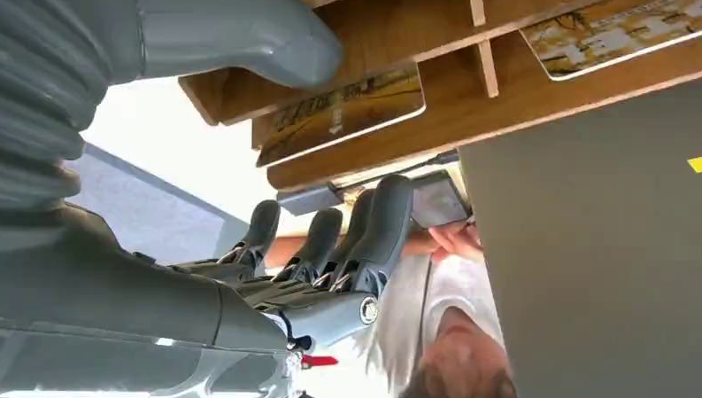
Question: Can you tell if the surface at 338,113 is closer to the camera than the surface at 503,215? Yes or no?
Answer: Yes.

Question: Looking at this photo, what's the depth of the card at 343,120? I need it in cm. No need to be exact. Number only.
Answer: 11

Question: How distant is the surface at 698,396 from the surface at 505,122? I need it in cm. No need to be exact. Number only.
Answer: 18

